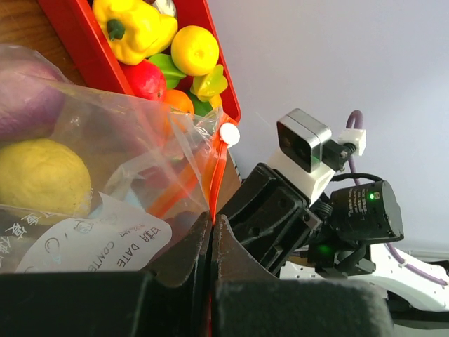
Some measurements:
<question>Straight-line distance, the yellow food at <195, 50> to the red tray at <71, 17>?
Options: 345 millimeters | 175 millimeters</question>
<answer>175 millimeters</answer>
<question>Is the red tray at <71, 17> or the yellow food at <195, 50> the nearer one?
Options: the red tray | the yellow food</question>
<answer>the red tray</answer>
<question>Width across the yellow food at <195, 50>, please.
Options: 29 millimeters | 18 millimeters | 76 millimeters | 47 millimeters</question>
<answer>76 millimeters</answer>
